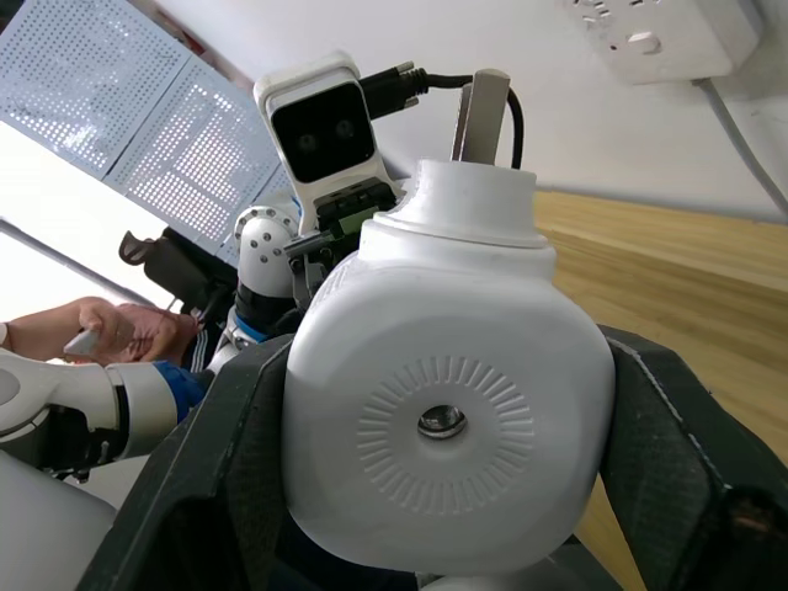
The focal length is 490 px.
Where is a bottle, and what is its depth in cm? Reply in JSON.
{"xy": [450, 381], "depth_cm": 7.9}
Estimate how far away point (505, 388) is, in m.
0.079
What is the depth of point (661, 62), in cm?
33.3
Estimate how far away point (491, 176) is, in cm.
7.9
